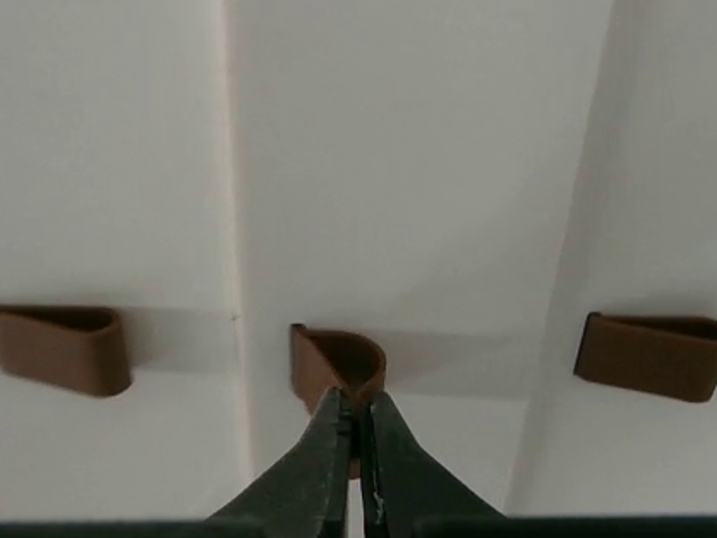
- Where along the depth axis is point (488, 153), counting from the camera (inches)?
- 5.8 inches
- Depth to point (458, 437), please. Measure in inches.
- 7.4 inches
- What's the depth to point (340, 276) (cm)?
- 16.1 centimeters
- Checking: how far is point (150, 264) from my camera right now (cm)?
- 16.0 centimeters
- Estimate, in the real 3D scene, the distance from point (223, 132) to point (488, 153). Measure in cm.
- 5.7 centimeters
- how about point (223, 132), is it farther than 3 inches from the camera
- yep
